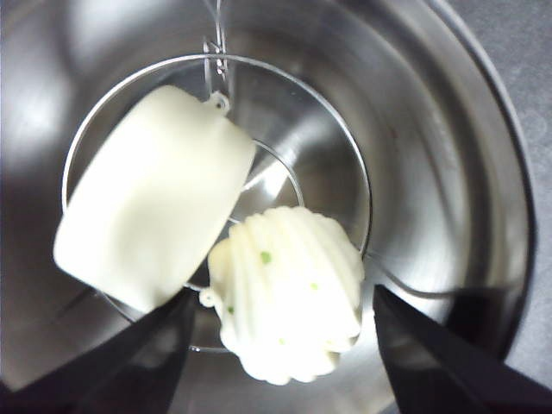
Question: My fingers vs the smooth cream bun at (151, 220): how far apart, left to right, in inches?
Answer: Left: 1.4 inches.

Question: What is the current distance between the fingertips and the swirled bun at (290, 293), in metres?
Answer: 0.010 metres.

